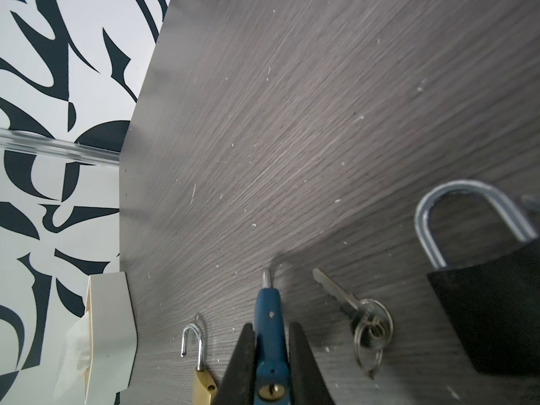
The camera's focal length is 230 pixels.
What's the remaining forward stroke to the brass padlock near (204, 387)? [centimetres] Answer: 3.9 centimetres
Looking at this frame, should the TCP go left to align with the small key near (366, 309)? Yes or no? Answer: No
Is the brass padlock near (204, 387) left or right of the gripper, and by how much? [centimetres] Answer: Left 5.2 centimetres
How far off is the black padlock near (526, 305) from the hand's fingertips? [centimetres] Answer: 8.0 centimetres
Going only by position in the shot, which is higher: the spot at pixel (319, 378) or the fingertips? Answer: The fingertips
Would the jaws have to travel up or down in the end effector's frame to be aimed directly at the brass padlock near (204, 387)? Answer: Down
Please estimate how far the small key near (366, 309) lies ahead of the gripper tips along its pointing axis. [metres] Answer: 0.006 metres
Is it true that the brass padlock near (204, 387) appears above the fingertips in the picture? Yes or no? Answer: No
